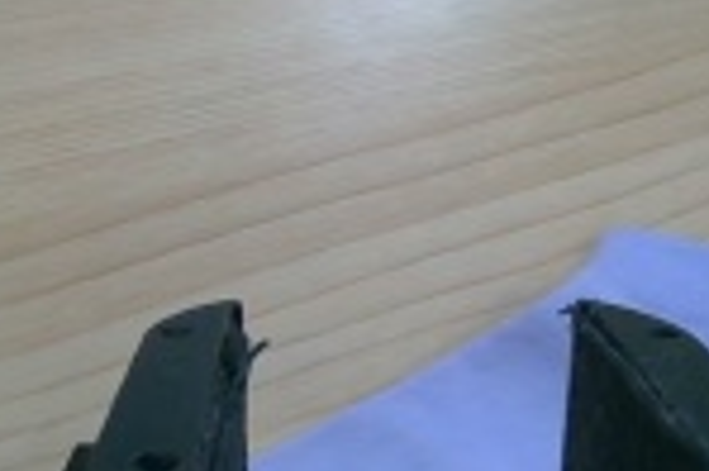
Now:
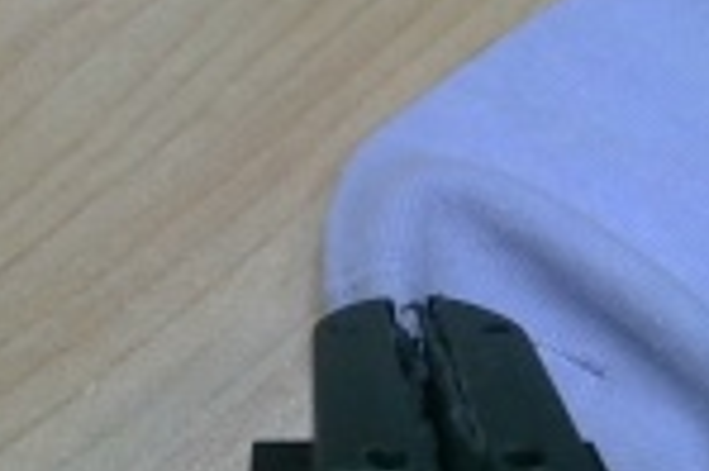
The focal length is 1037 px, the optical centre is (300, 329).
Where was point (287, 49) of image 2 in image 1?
out of view
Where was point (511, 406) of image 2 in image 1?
on the gripper
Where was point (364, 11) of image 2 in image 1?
out of view
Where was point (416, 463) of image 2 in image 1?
on the gripper
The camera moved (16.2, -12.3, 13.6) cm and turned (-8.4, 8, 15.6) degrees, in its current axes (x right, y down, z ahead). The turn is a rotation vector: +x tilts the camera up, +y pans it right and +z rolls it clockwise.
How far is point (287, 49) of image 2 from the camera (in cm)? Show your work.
In image 1: out of view, so can't triangulate
Estimated depth ≈ 14.2 cm
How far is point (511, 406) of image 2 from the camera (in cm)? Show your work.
In image 1: it moves with the camera, so can't triangulate
Estimated depth ≈ 8.1 cm
